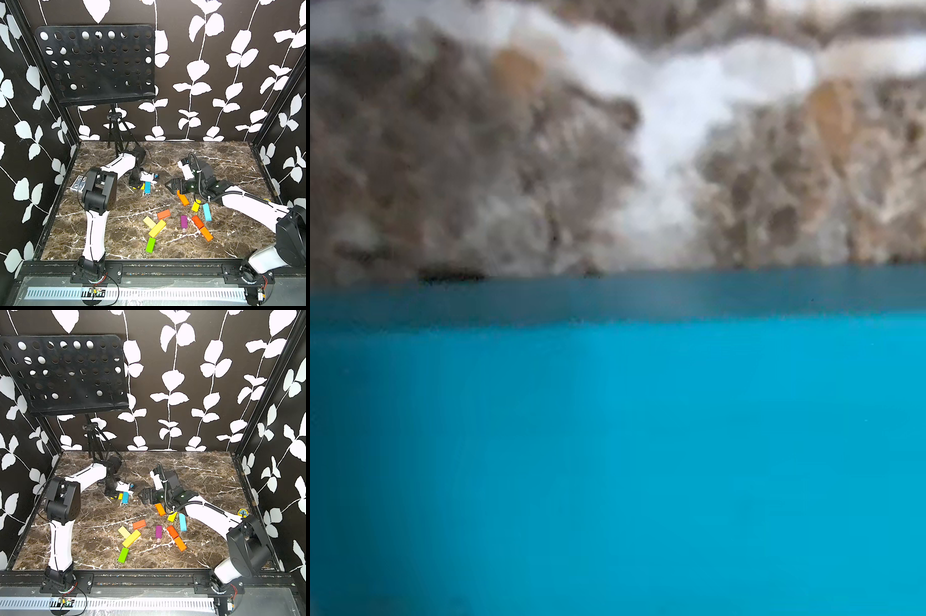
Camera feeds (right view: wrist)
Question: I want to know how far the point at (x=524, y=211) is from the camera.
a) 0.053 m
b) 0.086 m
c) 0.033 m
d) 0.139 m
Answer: b)

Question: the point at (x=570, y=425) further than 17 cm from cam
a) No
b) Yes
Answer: a)

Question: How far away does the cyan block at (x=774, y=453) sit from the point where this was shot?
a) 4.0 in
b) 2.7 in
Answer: b)

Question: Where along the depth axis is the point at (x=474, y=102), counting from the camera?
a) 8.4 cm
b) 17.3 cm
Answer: a)

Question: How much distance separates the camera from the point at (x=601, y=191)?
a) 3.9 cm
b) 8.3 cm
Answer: b)

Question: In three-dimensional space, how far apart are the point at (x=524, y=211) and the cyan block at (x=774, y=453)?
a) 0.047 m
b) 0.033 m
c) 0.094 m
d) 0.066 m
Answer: b)

